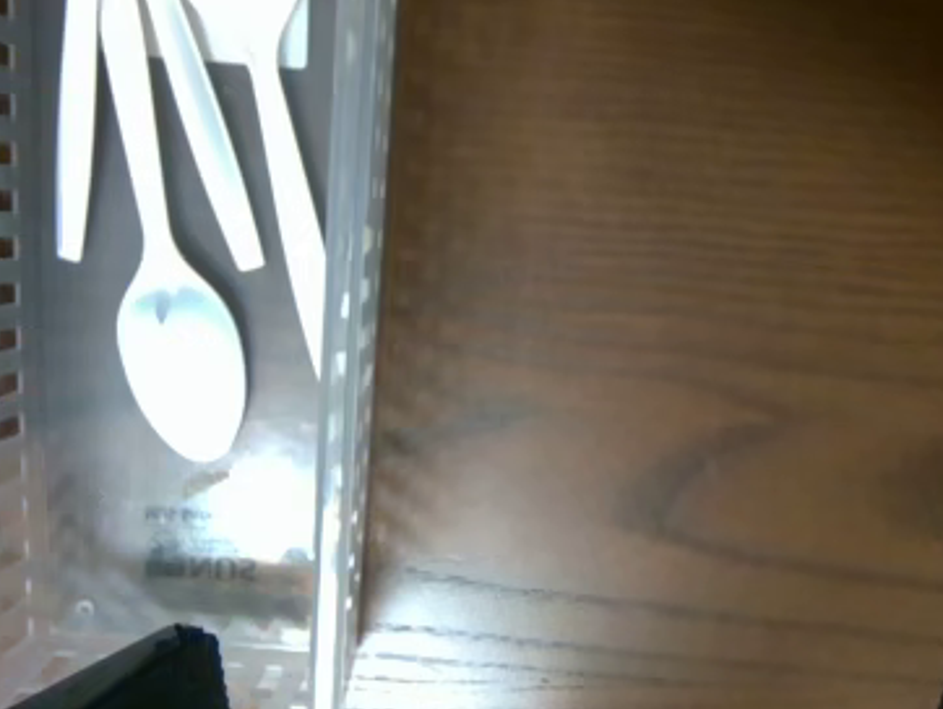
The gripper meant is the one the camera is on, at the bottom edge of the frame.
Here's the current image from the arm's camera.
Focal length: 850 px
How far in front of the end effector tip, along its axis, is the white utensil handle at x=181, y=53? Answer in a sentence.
Only counting the approach direction, the white utensil handle at x=181, y=53 is forward of the fingertip plane by 18.9 cm.
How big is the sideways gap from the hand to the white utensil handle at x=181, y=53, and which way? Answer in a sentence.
Measured sideways from the fingers, the position of the white utensil handle at x=181, y=53 is 11.6 cm left.
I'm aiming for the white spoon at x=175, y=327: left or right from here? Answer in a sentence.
With the gripper as reference, the white spoon at x=175, y=327 sits to the left.
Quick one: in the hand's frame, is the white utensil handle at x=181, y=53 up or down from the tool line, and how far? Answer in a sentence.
For the arm to point straight at the white utensil handle at x=181, y=53, its up/down shift in the gripper's own frame is 5.9 cm up.
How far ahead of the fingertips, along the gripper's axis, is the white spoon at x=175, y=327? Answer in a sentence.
The forward distance from the fingertips along the gripper's axis to the white spoon at x=175, y=327 is 17.0 cm.
